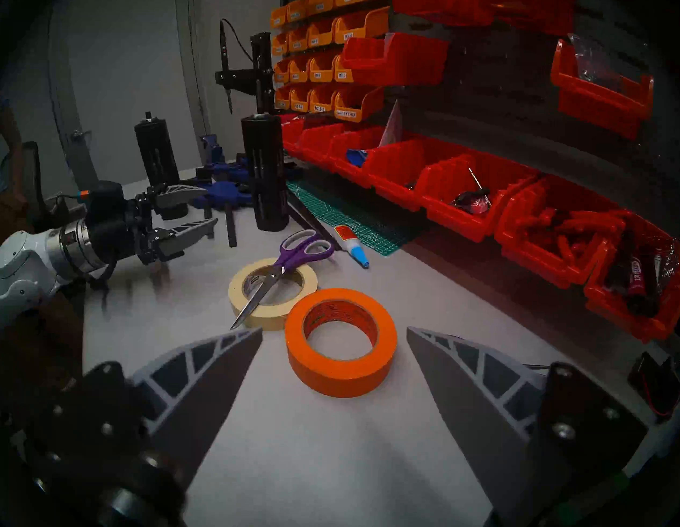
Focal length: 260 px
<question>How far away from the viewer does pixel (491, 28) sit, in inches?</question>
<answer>12.5</answer>
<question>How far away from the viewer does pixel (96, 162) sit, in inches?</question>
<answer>62.6</answer>
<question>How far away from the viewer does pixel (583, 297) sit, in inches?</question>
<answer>14.0</answer>
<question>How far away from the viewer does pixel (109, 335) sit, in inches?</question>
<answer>11.2</answer>
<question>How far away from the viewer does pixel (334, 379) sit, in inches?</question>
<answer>8.9</answer>
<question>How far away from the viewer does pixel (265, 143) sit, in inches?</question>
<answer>15.5</answer>
